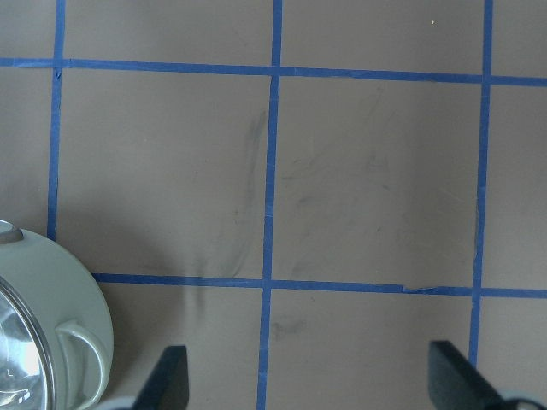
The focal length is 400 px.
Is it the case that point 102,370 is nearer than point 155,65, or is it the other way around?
point 102,370

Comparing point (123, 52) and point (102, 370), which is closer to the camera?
point (102, 370)

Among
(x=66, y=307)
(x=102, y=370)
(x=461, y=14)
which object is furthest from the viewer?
(x=461, y=14)

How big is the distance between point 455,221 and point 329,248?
0.145 meters

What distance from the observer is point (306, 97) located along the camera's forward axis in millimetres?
438

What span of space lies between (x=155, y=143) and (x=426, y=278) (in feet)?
1.111

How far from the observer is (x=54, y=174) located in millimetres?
440

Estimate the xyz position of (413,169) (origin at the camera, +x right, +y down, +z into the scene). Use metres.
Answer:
(0.150, -0.037, 0.440)

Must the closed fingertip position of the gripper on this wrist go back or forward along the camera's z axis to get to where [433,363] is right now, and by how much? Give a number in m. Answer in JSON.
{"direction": "back", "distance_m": 0.020}

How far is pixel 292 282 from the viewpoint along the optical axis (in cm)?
44.4

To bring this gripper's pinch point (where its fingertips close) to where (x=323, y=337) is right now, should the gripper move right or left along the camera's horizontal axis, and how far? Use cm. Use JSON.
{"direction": "right", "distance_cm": 4.0}

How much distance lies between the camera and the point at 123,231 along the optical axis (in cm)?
44.2

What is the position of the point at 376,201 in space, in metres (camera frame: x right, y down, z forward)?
(0.109, -0.001, 0.441)

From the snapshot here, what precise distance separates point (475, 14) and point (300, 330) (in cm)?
40.2

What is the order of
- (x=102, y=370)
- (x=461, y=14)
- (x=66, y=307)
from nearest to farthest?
1. (x=102, y=370)
2. (x=66, y=307)
3. (x=461, y=14)

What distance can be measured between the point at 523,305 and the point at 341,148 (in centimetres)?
27.2

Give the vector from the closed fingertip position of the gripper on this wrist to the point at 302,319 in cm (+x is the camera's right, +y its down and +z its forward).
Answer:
(1.6, 7.1, 28.5)

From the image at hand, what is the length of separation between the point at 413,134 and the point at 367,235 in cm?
12.3

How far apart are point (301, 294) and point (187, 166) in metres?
0.192

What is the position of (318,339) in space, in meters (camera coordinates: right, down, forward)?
(0.045, 0.155, 0.446)

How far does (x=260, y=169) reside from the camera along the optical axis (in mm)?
440

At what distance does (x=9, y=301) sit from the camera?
0.987 ft

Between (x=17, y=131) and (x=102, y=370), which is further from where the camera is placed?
(x=17, y=131)

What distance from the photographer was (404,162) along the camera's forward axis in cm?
44.0

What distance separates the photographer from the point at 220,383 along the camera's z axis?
44.7 centimetres

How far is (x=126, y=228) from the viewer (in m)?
0.442

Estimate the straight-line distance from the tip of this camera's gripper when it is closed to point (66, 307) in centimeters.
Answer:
27.6
